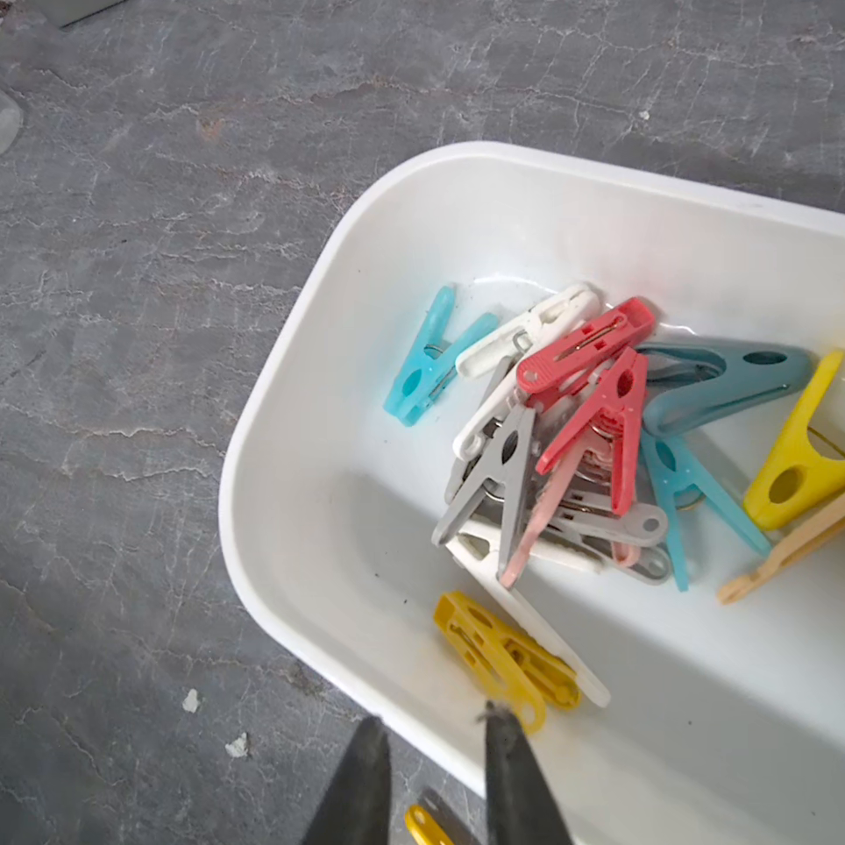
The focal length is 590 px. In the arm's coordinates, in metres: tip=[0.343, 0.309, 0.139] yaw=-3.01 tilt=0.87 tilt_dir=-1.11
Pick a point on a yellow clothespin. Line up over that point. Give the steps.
Yellow clothespin: pixel (504, 656)
Going straight down, the gripper lands at: (547, 699)
Gap right in the image ≈ -0.012 m
Gap up in the image ≈ 0.012 m
Image right, in the arm's axes = (cos(yaw), sin(yaw)) = (cos(-3.01), sin(-3.01)) = (-0.991, -0.131)
Image up, in the arm's axes = (-sin(yaw), cos(yaw)) = (0.131, -0.991)
Move = gap right * image right + gap up * image up = -0.012 * (-0.991, -0.131) + 0.012 * (0.131, -0.991) = (0.013, -0.010) m
Target = tip + move = (0.343, 0.309) + (0.013, -0.010) = (0.356, 0.299) m
Distance to move = sqrt(0.013^2 + (-0.010)^2) = 0.016 m
Lined up to begin with (within 0.02 m)? 0.016 < 0.02, so yes
